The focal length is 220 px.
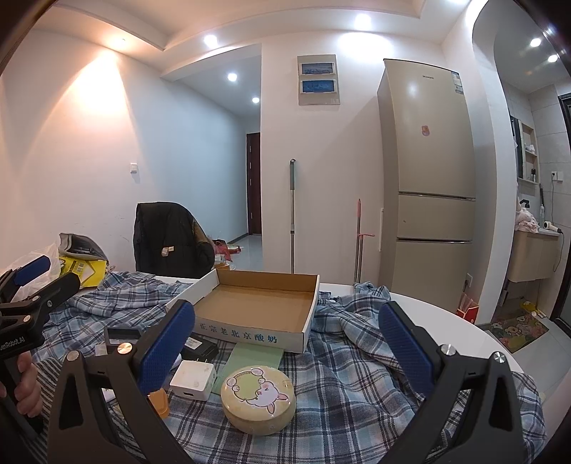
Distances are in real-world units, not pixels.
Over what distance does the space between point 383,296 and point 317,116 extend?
1525 millimetres

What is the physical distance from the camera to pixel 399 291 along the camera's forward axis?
1.140 meters

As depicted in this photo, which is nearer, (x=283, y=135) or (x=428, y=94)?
(x=428, y=94)

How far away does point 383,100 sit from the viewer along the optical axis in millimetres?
1139

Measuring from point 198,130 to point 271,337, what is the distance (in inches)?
126.03

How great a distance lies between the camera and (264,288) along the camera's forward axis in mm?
470

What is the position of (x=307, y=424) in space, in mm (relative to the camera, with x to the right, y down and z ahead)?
(23, 191, 163)

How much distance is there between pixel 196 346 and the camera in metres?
0.269

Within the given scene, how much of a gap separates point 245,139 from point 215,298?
4.534m

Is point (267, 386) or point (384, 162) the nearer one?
point (267, 386)

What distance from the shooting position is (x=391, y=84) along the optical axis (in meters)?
0.898

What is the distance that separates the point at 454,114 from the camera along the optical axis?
82.2 centimetres

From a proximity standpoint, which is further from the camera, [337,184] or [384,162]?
[337,184]

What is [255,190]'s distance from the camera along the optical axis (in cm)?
449.1

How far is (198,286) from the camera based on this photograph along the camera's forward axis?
0.424 meters

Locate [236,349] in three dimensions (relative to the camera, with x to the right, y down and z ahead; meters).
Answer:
(-0.068, 0.158, 0.277)

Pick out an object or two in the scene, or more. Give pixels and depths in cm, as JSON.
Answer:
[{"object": "empty cardboard box", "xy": [257, 303], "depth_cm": 41.5}, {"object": "green card", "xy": [255, 357], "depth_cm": 26.5}, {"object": "white charger", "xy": [194, 378], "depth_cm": 20.4}]

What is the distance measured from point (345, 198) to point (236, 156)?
3.054m
